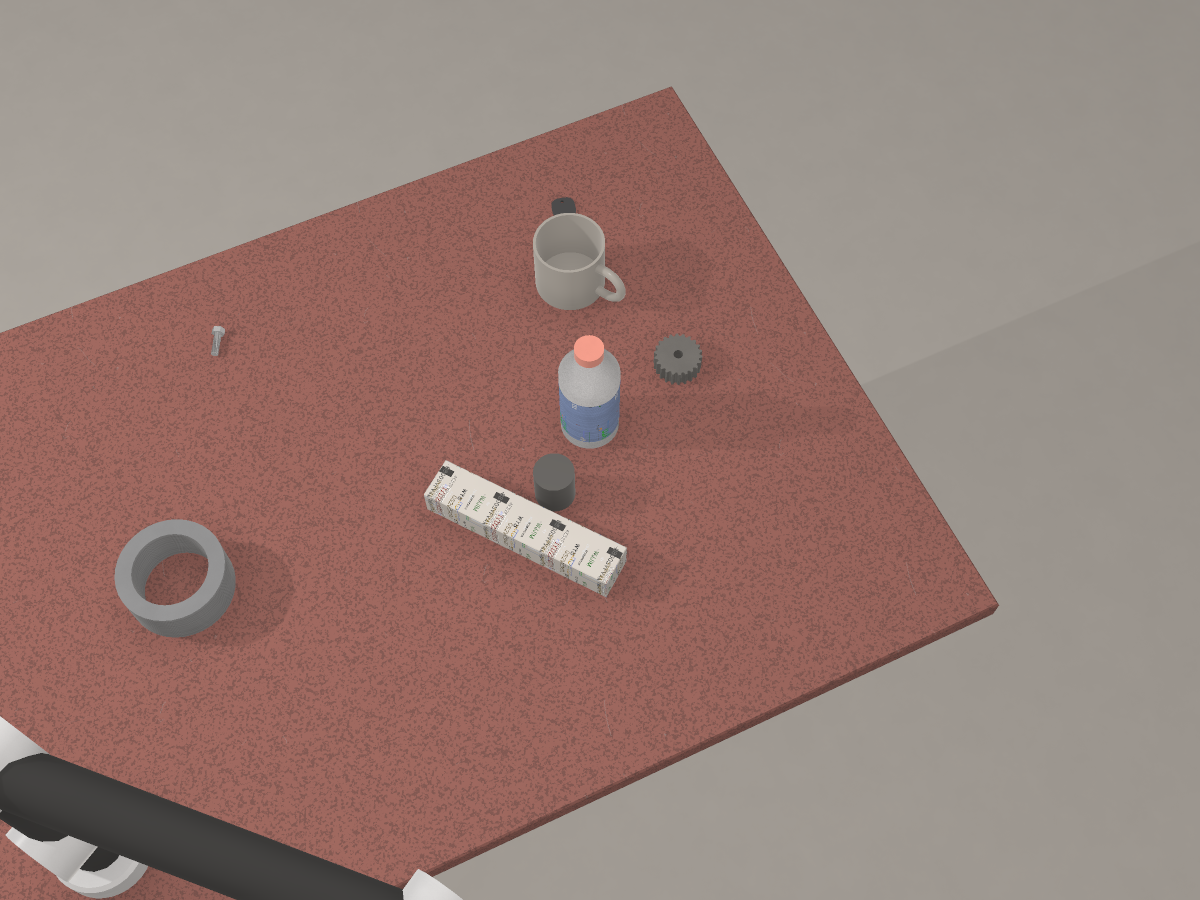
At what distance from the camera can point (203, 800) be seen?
1.365 m

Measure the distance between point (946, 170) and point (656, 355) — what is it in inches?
46.51

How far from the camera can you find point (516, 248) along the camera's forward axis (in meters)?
1.653

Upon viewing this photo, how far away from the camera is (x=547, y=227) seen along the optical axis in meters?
1.587

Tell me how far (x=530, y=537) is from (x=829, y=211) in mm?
1253

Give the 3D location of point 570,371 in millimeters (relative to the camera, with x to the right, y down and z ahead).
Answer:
(-30, -79, 1433)

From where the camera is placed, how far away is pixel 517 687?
4.646 feet

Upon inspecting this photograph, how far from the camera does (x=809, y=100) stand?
260.7 cm

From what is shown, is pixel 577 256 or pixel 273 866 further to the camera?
pixel 577 256

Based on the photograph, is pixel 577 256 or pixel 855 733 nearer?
pixel 577 256

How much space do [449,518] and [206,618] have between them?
262 mm

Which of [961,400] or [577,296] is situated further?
[961,400]

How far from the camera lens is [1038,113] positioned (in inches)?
102.11

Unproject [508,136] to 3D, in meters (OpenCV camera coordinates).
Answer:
(-0.164, -0.562, 2.569)

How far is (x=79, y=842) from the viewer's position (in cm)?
121.5

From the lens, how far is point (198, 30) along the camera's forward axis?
2.681m

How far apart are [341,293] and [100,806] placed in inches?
27.42
